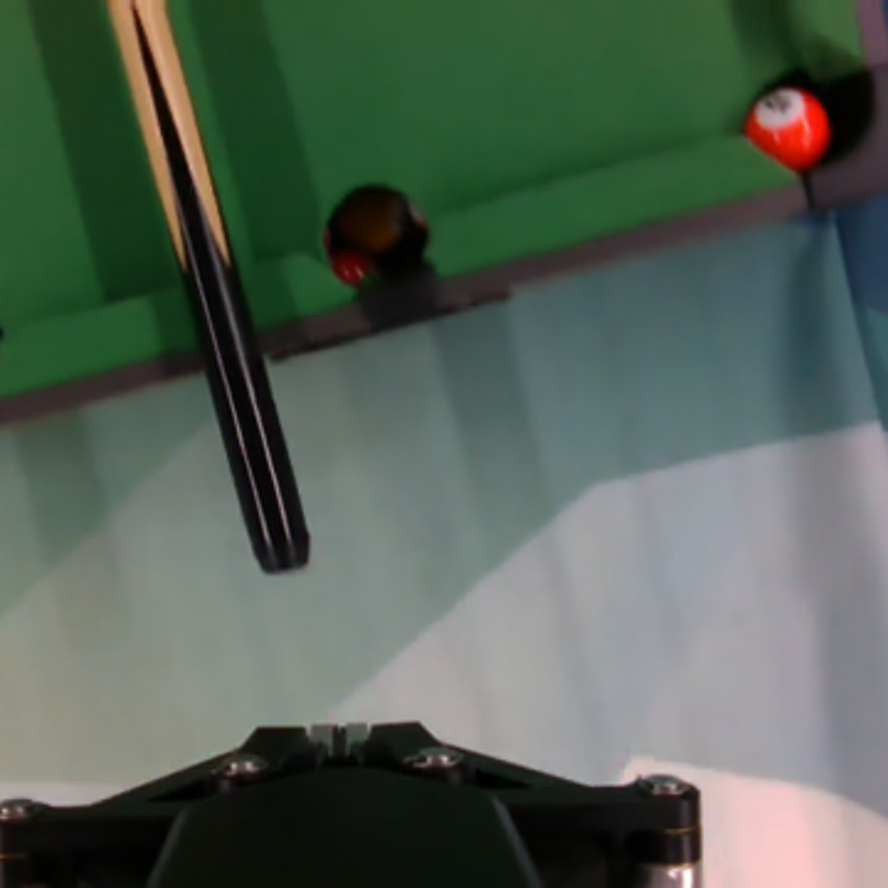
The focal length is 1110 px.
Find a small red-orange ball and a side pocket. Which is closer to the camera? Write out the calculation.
Small red-orange ball: pixel (788, 119), depth ≈ 36.2 cm
Side pocket: pixel (376, 238), depth ≈ 40.2 cm
Compare the depths: 36.2 < 40.2
Closer to the camera: small red-orange ball
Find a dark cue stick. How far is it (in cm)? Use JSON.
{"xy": [228, 321], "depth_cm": 33.9}
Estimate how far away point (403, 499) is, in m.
0.44
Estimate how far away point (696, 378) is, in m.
0.44
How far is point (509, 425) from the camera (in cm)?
43.5
